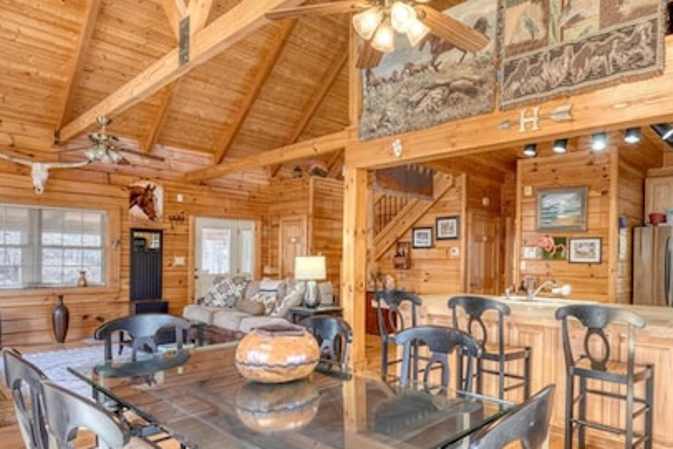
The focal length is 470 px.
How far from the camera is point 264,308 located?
20.9 feet

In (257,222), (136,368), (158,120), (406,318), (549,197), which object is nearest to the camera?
(136,368)

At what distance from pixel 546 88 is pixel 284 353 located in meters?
2.58

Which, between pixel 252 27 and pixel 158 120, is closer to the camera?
pixel 252 27

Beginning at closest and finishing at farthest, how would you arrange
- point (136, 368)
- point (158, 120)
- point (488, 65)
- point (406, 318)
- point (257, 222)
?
1. point (136, 368)
2. point (488, 65)
3. point (406, 318)
4. point (158, 120)
5. point (257, 222)

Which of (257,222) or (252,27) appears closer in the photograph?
(252,27)

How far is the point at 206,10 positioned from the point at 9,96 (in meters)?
4.38

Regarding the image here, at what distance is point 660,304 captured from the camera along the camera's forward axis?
5225 millimetres

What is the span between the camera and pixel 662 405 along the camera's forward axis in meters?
2.66

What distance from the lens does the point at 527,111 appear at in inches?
131

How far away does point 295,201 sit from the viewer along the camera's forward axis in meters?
9.25

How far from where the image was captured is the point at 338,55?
8036mm

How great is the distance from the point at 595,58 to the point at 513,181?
17.8ft

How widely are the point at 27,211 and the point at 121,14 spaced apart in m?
3.26

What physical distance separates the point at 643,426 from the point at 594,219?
3.49 meters

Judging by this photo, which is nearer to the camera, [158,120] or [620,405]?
[620,405]

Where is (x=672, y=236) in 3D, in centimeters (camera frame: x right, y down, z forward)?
(406, 13, 518)

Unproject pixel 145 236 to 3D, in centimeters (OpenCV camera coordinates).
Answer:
(-314, 24, 846)

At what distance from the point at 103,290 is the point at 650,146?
27.5 ft

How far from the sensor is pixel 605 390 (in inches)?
115

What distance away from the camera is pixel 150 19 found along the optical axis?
6.71 m

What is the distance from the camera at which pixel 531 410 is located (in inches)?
42.4

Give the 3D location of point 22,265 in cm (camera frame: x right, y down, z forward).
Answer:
(-449, 65, 755)
